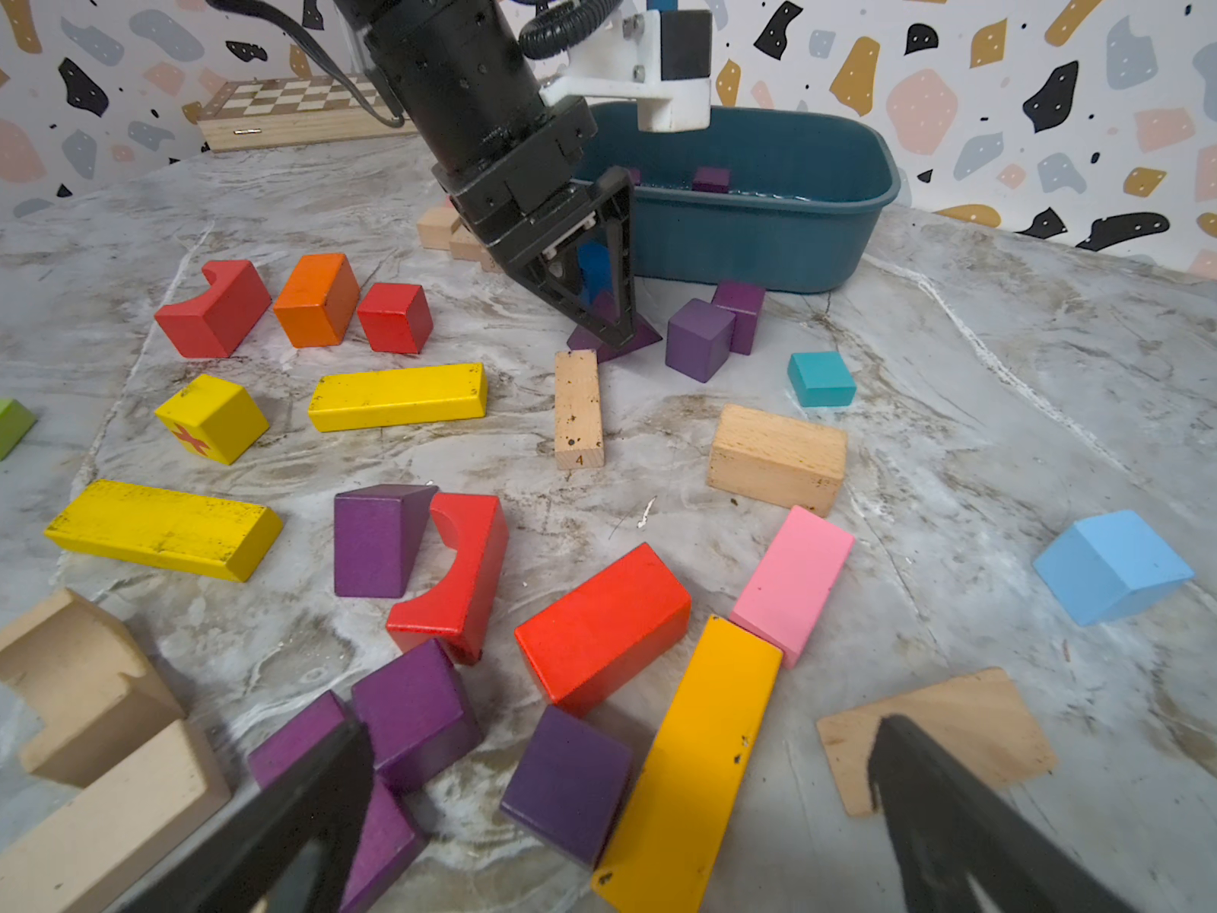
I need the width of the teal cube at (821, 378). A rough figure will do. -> 3 cm
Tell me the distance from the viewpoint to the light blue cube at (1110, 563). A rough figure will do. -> 19 cm
